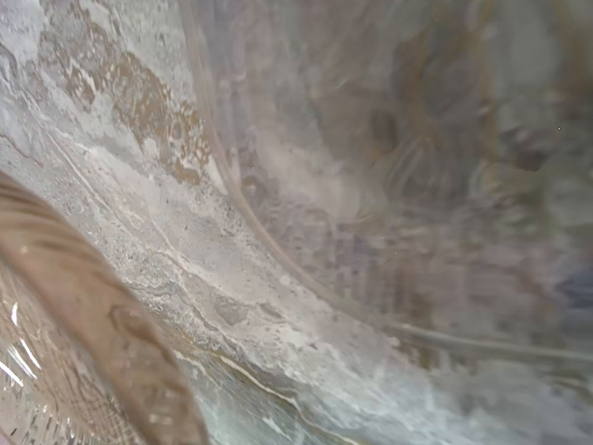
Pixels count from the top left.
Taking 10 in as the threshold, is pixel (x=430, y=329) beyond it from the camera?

no

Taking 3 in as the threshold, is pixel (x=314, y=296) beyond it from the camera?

yes

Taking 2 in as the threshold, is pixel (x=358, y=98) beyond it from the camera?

yes

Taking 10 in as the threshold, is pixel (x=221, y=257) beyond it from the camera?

no

